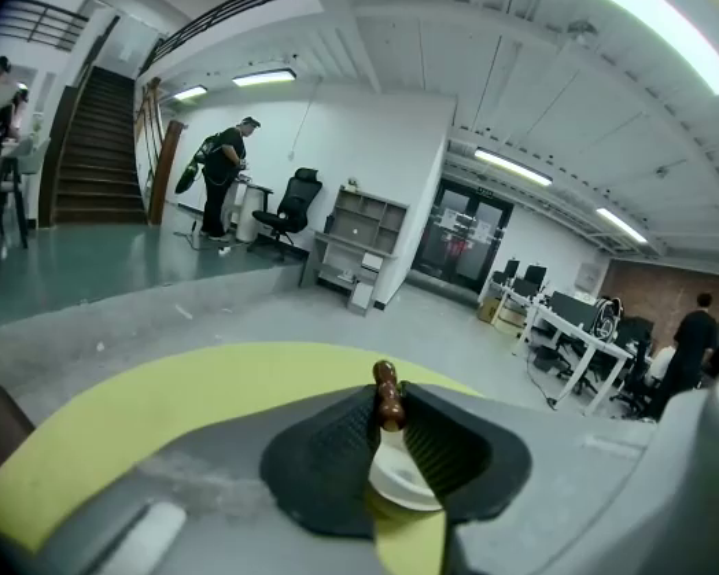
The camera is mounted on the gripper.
is pixel (494,298) further away than 4 m from cam
no
Relative to pixel (424,360), how far back does pixel (504,336) sit (meters)?
approximately 1.06 m
Please tell me the depth of pixel (393,209) as seen from the camera. Report lengths in meters.
approximately 2.22 m
